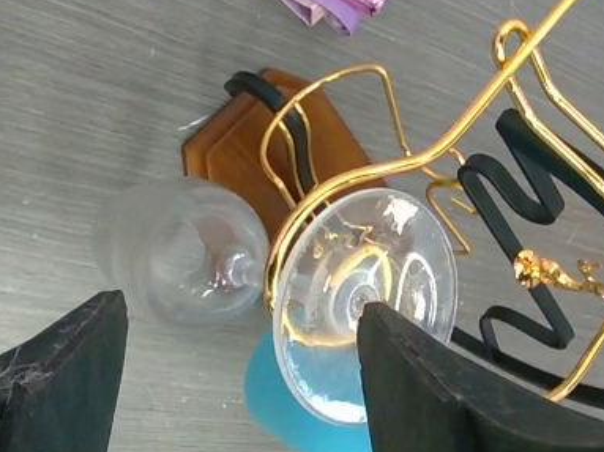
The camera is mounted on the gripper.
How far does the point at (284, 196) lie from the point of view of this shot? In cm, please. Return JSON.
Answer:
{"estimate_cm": 46.3}
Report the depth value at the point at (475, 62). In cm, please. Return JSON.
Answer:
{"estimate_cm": 57.2}
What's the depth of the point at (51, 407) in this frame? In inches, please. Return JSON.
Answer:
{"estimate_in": 3.4}
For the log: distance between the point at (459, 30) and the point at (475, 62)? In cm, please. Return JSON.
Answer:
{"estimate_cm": 3.3}
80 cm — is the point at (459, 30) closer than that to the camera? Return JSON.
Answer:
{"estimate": true}
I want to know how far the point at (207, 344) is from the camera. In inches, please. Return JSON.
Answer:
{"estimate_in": 18.0}
